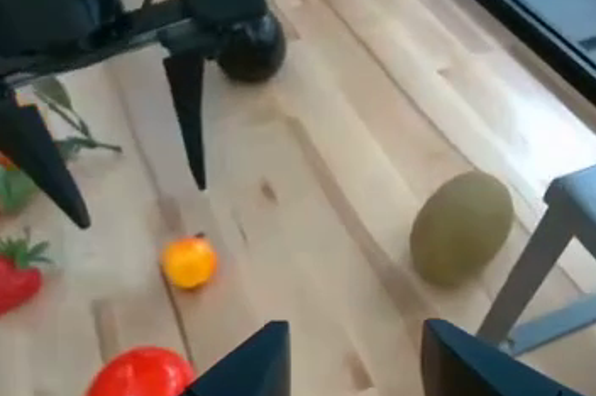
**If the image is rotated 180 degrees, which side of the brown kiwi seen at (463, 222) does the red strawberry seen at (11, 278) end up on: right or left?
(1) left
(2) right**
2

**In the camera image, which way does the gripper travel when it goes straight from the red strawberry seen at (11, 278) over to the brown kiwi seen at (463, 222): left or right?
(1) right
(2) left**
1

